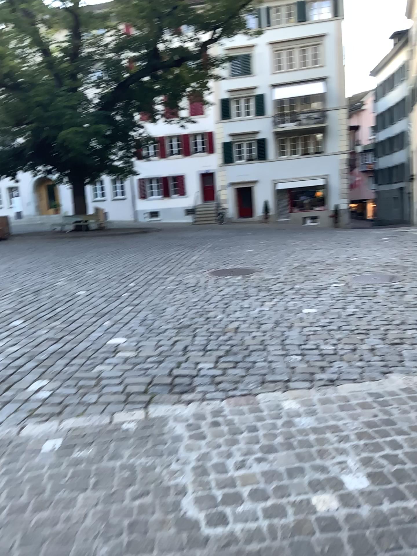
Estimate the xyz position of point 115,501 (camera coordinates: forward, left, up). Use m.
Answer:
(1.98, 0.40, -0.99)

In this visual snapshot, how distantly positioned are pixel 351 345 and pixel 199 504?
7.60 feet

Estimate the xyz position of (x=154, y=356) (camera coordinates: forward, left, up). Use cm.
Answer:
(388, 45, -71)

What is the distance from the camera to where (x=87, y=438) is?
255 centimetres

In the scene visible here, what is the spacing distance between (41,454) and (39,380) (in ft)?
3.73

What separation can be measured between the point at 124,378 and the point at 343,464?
1786mm

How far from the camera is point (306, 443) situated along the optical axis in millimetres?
2377

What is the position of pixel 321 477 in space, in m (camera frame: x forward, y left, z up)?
(2.08, -0.51, -0.93)

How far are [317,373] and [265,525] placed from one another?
1641 millimetres

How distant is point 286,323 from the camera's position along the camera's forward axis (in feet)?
15.1

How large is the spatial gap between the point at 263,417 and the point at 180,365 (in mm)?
1100

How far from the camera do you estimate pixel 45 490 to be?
2088mm

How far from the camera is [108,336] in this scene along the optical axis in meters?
4.46

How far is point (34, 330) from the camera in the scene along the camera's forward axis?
15.5 feet

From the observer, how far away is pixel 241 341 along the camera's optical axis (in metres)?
4.16

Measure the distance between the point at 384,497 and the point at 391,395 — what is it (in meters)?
1.05

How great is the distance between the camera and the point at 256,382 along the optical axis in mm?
3236

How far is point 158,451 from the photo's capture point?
2.37m
